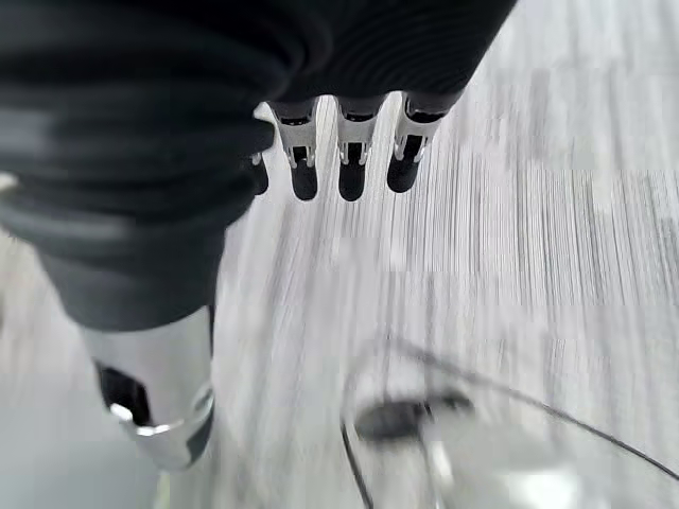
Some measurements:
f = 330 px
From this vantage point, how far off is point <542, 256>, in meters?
0.572
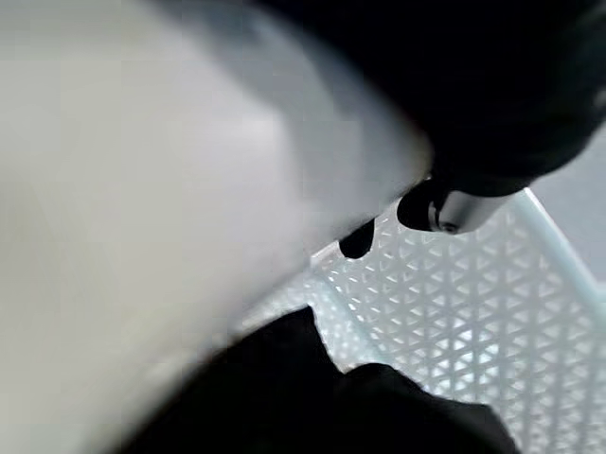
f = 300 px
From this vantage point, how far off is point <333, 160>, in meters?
0.072
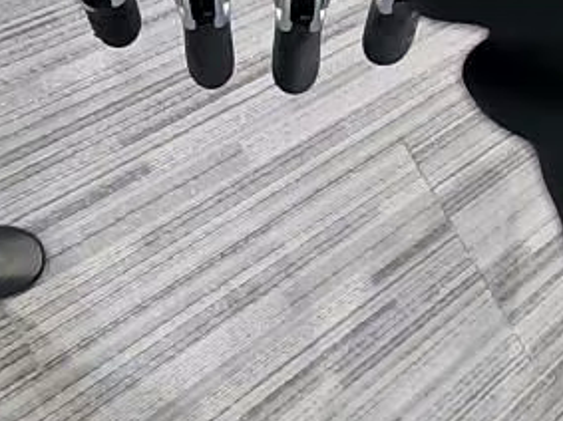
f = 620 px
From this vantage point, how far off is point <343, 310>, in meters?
0.631
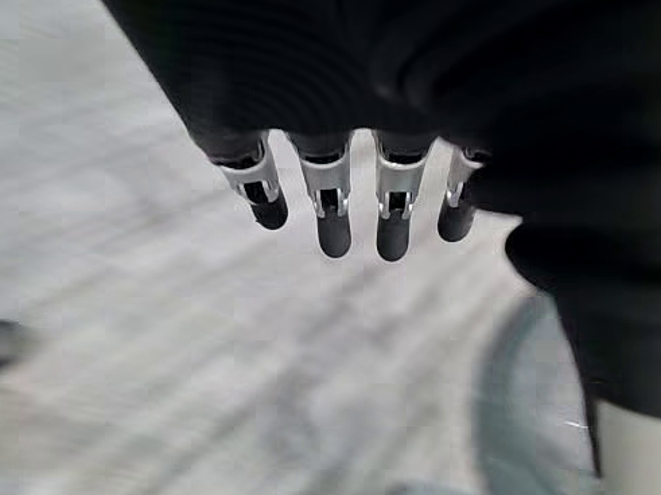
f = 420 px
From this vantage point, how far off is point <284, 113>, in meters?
0.087
